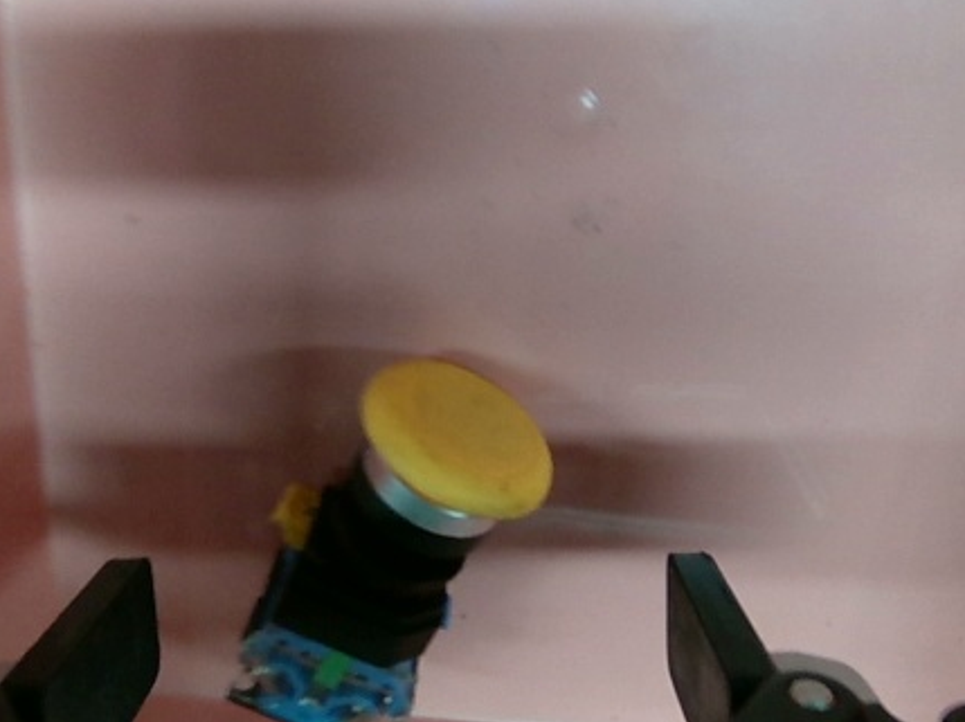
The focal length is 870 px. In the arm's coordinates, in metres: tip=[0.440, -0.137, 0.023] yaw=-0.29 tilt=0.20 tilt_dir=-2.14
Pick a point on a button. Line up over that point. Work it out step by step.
Button: pixel (412, 538)
Spot straight below the gripper: (416, 561)
Error right in the image ≈ 0.000 m
Error up in the image ≈ 0.006 m
Image right, in the arm's axes = (cos(yaw), sin(yaw)) = (cos(-0.29), sin(-0.29)) = (0.958, -0.286)
Image up, in the arm's axes = (-sin(yaw), cos(yaw)) = (0.286, 0.958)
Move = error right × image right + error up × image up = 0.000 × (0.958, -0.286) + 0.006 × (0.286, 0.958) = (0.002, 0.006) m
Target = tip + move = (0.440, -0.137) + (0.002, 0.006) = (0.442, -0.131) m
Distance to move = √(0.002² + 0.006²) = 0.006 m
Already lined up (within 0.02 m)? 0.006 < 0.02, so yes
